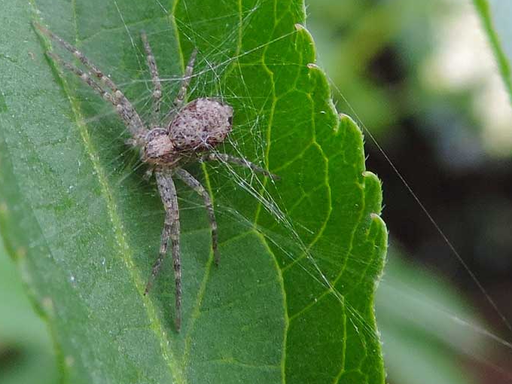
Question: What does the running crab spider @ <166, 145> measure lengthwise (centimetres)? Return JSON.
Answer: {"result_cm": 2.1}

